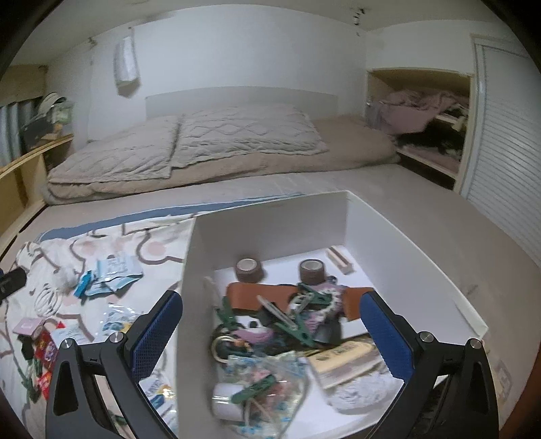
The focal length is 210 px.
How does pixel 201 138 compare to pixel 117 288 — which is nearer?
pixel 117 288

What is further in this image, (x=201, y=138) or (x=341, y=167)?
(x=341, y=167)

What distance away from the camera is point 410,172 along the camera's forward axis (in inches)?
35.68

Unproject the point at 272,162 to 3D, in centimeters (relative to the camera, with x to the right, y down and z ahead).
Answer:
(-0.2, -29.0, 82.2)

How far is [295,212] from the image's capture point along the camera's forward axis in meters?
0.341

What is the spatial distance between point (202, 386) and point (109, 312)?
0.221 m

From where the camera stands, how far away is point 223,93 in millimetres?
938

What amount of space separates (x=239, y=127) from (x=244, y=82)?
1.286ft

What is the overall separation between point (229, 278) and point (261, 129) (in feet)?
2.358

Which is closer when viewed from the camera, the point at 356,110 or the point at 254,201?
the point at 254,201

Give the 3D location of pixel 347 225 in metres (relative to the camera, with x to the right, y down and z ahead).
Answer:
(0.138, -0.015, 0.369)

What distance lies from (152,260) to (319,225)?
33.3 centimetres

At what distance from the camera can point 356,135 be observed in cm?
99.9

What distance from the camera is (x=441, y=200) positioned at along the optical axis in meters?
0.642

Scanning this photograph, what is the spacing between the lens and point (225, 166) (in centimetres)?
78.5

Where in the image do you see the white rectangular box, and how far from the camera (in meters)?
[271, 213], 0.333 meters

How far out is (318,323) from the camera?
0.233 m

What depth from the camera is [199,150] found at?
75.8 cm
